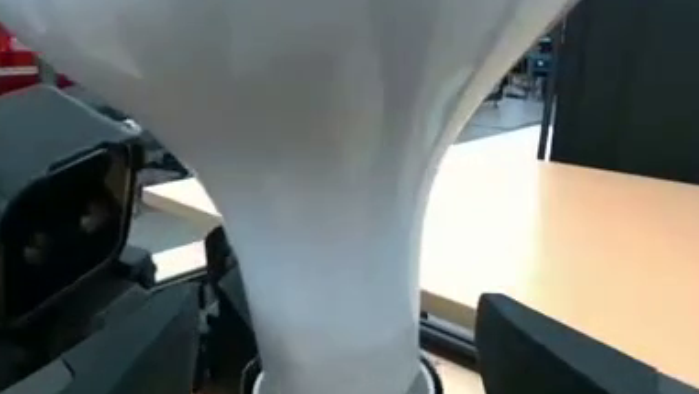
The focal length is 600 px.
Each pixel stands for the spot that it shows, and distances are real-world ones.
<question>Now find how far the point at <334, 237> is from the point at <114, 356>. Tell me briefly.</question>
<answer>Just about 4 cm.</answer>
<question>What is the distance between the camera and the point at <588, 288>? Tell me briefly.</question>
<answer>Approximately 68 cm.</answer>
<question>What's the depth of the point at <103, 316> in this frame? Answer in a sentence.</question>
<answer>It's roughly 15 cm from the lens.</answer>
<question>camera to the point at <632, 57> distance pls
Answer in a sentence.</question>
<answer>I'd say 123 cm.</answer>
<question>Please compare the point at <694, 0> and the point at <334, 237> and say which is nearer to the camera. Tell me briefly.</question>
<answer>The point at <334, 237>.</answer>
<question>Quick one: depth of the point at <314, 389>? Tell me briefly.</question>
<answer>Somewhere near 12 cm.</answer>
<question>Give me the direct distance from the point at <314, 389> to the point at <632, 57>. Tell me briefly.</question>
<answer>roughly 128 cm</answer>
